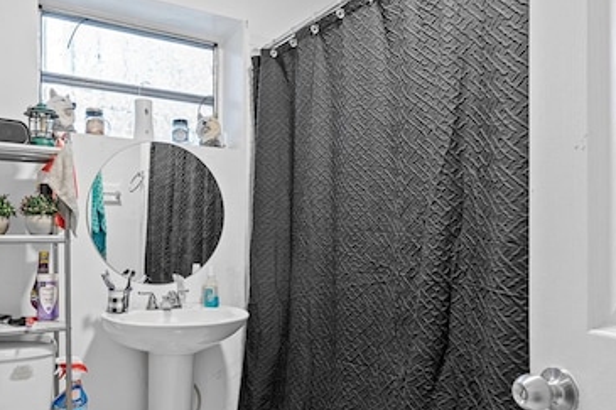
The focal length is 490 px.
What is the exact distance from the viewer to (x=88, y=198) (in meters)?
2.00

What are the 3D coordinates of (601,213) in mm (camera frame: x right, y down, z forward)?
(399, 15, 738)

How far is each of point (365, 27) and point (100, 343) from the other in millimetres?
1589

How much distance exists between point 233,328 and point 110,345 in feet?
1.86

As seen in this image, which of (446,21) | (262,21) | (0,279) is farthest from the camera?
(262,21)

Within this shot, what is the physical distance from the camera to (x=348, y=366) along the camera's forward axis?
5.52ft

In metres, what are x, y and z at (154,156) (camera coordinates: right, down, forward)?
(-0.70, -0.22, 2.17)

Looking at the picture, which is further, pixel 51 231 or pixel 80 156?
pixel 80 156

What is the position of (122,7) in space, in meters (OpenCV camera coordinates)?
(-0.84, -0.89, 2.21)

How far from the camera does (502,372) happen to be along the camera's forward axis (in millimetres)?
1166

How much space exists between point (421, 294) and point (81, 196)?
1.42 m

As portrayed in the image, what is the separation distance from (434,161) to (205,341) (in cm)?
104

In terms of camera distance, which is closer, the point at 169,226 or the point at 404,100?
the point at 404,100

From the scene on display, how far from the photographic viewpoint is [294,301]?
198cm

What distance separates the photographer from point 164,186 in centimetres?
220

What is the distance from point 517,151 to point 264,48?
1.39m

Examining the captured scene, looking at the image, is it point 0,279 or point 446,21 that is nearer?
point 446,21

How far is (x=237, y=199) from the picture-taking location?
2.36 m

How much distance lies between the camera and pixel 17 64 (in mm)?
1830

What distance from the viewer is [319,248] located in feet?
6.11

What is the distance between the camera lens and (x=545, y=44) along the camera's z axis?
84 centimetres

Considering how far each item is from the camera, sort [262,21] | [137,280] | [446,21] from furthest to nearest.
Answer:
[262,21] → [137,280] → [446,21]

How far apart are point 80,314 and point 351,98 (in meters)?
1.36
